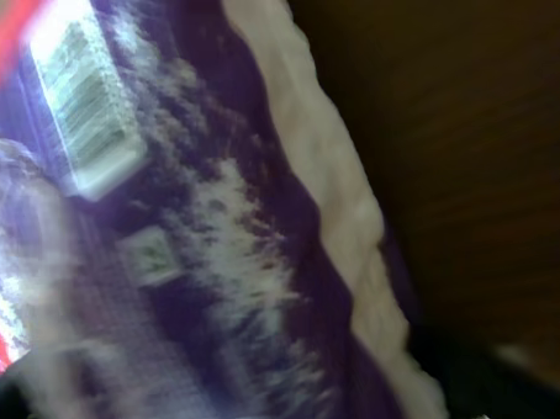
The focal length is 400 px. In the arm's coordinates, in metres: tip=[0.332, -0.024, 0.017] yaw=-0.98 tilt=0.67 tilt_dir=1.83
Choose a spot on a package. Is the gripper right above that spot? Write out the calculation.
Package: at (146, 189)
Where the gripper would land: (292, 321)
Offset right in the image: about -0.001 m
Offset up in the image: about 0.045 m
Image right, in the arm's axes = (cos(yaw), sin(yaw)) = (cos(-0.98), sin(-0.98)) = (0.557, -0.830)
Image up, in the arm's axes = (-sin(yaw), cos(yaw)) = (0.830, 0.557)
Move = offset right * image right + offset up * image up = -0.001 * (0.557, -0.830) + 0.045 * (0.830, 0.557) = (0.037, 0.026) m
New position = tip + move = (0.332, -0.024) + (0.037, 0.026) = (0.369, 0.002) m
Length of the move = sqrt(0.037^2 + 0.026^2) = 0.045 m
Lined up (within 0.02 m)? 0.045 >= 0.02, so no
